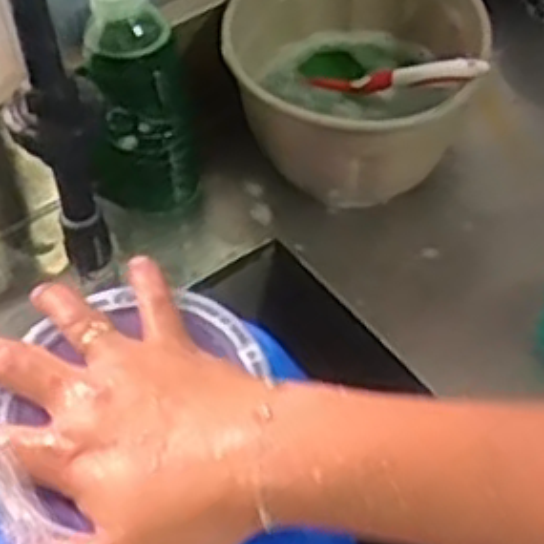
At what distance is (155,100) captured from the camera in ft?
2.194

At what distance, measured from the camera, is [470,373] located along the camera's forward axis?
650 millimetres

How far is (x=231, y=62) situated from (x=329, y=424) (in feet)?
1.143

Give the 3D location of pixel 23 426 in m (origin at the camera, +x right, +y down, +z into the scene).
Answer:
(-0.098, 0.061, 0.435)

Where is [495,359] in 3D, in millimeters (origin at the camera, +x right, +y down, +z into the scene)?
(138, 54, 655)

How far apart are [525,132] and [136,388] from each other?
1.469ft

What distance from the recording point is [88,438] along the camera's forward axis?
16.19 inches

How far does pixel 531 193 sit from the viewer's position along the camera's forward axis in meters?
0.736

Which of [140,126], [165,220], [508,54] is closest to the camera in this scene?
[140,126]

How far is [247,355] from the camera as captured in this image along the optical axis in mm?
460

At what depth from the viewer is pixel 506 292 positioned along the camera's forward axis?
690mm

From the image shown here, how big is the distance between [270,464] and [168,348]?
8.3cm

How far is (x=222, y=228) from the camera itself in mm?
752

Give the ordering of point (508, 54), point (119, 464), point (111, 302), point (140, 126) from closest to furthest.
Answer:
point (119, 464) → point (111, 302) → point (140, 126) → point (508, 54)

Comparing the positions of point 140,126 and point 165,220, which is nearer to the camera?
point 140,126

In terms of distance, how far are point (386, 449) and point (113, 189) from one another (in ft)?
1.417

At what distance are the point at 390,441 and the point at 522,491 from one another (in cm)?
4.7

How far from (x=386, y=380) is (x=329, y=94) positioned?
0.208 m

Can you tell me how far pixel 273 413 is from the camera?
39.0cm

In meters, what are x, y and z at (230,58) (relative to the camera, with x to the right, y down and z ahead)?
(-0.026, -0.135, 0.676)

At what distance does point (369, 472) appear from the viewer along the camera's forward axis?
368 mm

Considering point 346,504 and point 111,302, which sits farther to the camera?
point 111,302

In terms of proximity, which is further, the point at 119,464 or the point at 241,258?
the point at 241,258
